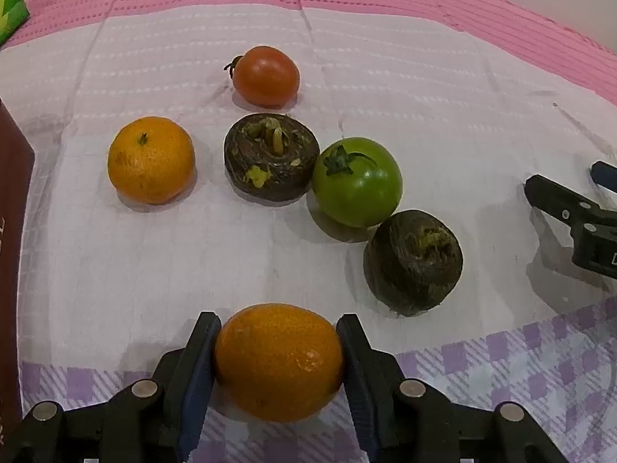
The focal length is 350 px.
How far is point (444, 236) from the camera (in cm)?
12.4
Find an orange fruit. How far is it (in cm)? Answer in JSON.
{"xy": [280, 358], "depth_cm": 9.0}
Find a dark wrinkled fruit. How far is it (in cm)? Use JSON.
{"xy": [414, 257], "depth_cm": 12.0}
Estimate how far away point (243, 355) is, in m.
0.093
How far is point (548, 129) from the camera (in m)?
0.201
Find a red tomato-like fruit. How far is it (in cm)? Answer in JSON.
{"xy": [264, 74], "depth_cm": 15.7}
